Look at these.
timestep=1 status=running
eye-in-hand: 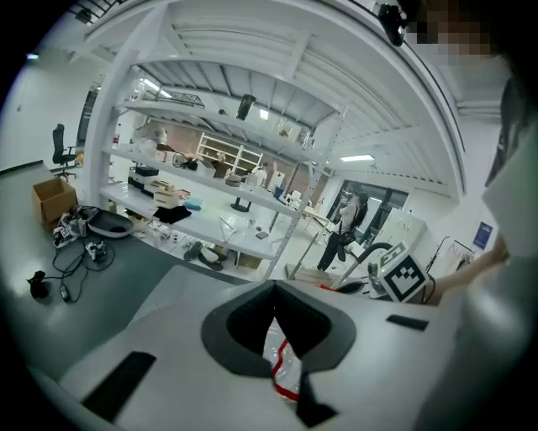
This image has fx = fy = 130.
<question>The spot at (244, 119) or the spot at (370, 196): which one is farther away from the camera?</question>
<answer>the spot at (370, 196)</answer>
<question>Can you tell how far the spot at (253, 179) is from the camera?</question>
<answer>102.7 cm</answer>
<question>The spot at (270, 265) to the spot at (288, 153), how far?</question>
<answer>102.8 cm</answer>
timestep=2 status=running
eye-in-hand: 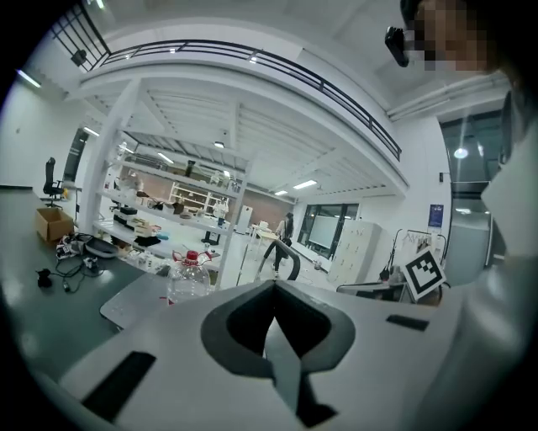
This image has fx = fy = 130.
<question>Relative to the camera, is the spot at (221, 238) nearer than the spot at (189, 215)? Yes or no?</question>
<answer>no</answer>
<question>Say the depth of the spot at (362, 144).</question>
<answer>157.2 cm</answer>
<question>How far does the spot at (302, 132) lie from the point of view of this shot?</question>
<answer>199.2 cm</answer>
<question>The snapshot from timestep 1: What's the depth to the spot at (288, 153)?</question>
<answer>109.3 cm</answer>
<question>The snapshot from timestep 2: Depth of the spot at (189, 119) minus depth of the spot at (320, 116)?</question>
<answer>79.7 cm</answer>
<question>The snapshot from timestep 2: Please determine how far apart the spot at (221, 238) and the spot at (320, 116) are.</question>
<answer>430.7 cm</answer>
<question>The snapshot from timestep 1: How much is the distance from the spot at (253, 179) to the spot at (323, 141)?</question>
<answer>347.2 cm</answer>
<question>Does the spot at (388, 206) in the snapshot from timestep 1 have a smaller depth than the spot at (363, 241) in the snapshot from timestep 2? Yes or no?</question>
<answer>no</answer>
